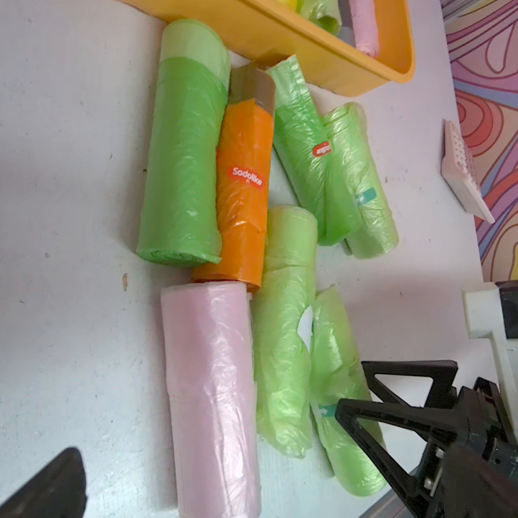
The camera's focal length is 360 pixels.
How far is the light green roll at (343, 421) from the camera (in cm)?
28.5
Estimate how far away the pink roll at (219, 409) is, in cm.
20.8
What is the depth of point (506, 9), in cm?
67.6
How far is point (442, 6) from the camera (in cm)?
73.7
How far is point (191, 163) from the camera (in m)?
0.214
